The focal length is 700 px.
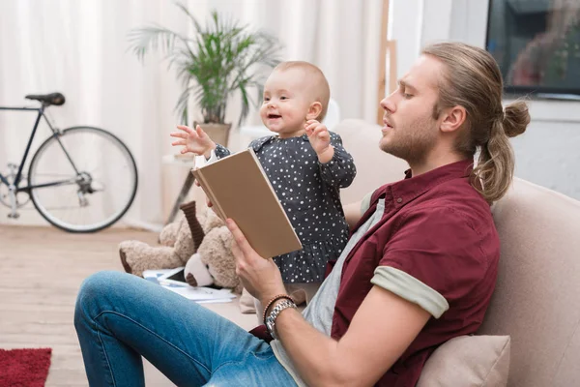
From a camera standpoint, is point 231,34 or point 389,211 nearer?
point 389,211

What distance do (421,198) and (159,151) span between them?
10.6ft

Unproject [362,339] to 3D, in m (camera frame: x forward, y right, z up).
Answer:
(1.00, 0.10, -0.21)

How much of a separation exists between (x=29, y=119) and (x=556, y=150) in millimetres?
3186

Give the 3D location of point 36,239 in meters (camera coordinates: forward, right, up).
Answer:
(3.99, -1.45, -0.26)

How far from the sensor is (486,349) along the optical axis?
990mm

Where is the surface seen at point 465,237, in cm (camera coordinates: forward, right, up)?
(103, 26, -6)

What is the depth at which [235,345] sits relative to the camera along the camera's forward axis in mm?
1269

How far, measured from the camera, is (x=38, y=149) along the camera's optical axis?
409cm

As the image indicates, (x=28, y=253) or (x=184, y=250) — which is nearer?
(x=184, y=250)

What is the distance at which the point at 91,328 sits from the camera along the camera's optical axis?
51.8 inches

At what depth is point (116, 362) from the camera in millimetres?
1328

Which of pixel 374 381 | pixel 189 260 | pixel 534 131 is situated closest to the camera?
pixel 374 381

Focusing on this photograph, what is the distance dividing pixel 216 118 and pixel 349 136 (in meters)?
1.60

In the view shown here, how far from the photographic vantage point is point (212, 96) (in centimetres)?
365

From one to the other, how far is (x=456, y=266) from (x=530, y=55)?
361 cm

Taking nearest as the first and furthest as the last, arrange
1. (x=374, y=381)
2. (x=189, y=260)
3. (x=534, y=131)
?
(x=374, y=381)
(x=189, y=260)
(x=534, y=131)

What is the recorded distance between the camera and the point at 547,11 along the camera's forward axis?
422 cm

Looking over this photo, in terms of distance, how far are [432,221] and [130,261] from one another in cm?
150

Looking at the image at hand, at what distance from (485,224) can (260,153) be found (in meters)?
0.84

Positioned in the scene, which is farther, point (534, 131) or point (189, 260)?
point (534, 131)

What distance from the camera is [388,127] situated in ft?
4.14

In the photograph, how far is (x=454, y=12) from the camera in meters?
4.27
